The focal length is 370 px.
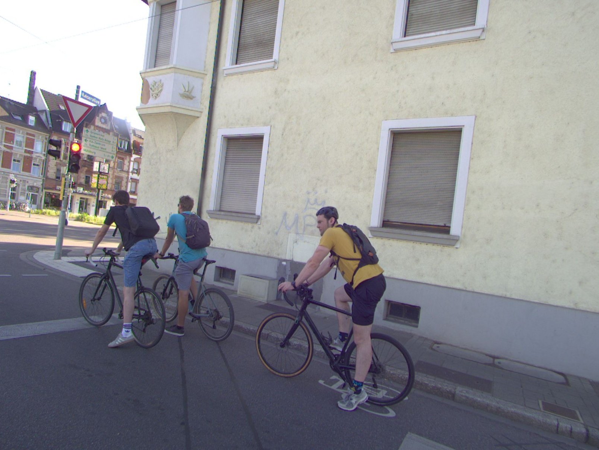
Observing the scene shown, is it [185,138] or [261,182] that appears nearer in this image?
[261,182]

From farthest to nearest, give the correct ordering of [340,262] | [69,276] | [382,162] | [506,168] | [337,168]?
[69,276] > [337,168] > [382,162] > [506,168] > [340,262]

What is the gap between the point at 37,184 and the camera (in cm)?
5218

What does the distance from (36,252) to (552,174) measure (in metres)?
12.9

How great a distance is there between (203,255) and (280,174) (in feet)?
11.0

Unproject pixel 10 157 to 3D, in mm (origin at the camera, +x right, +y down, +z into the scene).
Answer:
(-39637, -8861, 49014)

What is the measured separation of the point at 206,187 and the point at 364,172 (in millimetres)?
3975

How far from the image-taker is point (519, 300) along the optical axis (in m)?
5.75

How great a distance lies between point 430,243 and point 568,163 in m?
2.20

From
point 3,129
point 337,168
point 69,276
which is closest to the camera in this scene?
point 337,168

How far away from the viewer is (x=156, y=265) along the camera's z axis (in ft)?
14.5

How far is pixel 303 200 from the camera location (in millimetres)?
7634

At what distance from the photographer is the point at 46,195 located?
53.8m

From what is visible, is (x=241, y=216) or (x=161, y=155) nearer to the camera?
(x=241, y=216)

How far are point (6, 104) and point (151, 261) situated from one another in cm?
6399

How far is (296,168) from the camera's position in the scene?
780 centimetres

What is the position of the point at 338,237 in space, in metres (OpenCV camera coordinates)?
(0.39, 0.12, 3.68)

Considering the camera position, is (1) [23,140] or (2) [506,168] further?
(1) [23,140]

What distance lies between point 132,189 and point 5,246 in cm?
5955

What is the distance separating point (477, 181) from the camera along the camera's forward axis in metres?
6.15

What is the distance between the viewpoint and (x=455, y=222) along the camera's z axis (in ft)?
20.5

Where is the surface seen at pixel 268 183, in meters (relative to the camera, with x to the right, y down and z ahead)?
(-0.69, -0.87, 8.07)

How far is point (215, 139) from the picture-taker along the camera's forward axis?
8932 millimetres
